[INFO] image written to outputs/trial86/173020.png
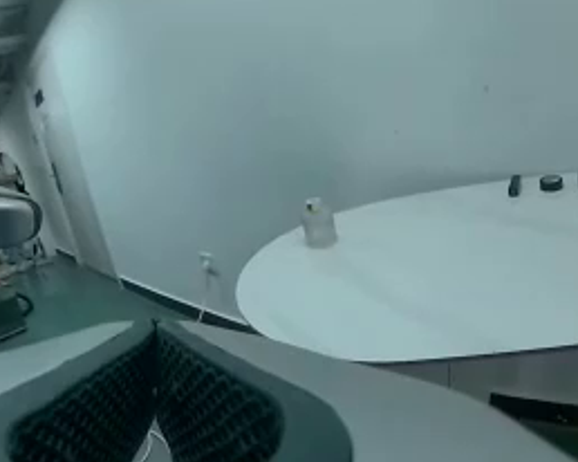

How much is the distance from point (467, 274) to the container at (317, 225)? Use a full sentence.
A straight line from point (467, 274) to the container at (317, 225) would be 303 millimetres long.
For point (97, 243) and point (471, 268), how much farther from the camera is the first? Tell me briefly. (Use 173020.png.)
The extra depth of point (97, 243) over point (471, 268) is 2029 millimetres.
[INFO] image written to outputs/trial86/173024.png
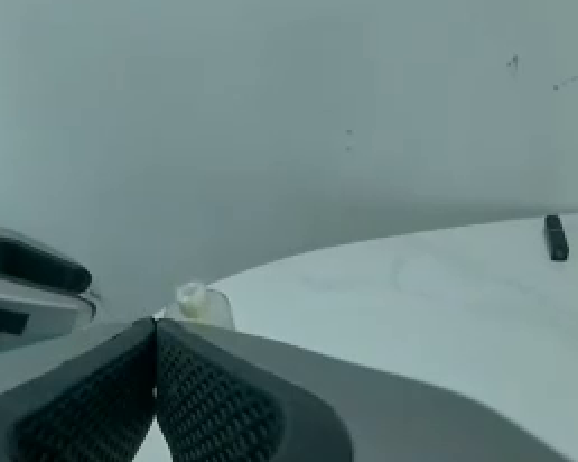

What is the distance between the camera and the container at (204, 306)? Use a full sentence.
The camera is separated from the container at (204, 306) by 318 millimetres.
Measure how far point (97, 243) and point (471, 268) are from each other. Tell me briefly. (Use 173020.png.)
The distance of point (97, 243) from point (471, 268) is about 2765 millimetres.
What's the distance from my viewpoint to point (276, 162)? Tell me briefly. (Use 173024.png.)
By my estimate, point (276, 162) is 607 millimetres from the camera.
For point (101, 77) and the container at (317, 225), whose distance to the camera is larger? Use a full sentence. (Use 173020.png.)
Of point (101, 77) and the container at (317, 225), the more remote from the camera is point (101, 77).
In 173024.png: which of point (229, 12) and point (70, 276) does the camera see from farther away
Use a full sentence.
Ranking point (229, 12) and point (70, 276) by depth, the farther comes out as point (229, 12).
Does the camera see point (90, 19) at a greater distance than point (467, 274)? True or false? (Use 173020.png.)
True
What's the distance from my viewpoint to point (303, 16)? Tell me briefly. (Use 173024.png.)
Looking through the camera, point (303, 16) is about 464 millimetres away.
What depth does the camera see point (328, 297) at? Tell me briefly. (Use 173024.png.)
Point (328, 297) is at a depth of 439 millimetres.
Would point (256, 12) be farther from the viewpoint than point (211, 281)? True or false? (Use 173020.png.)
False
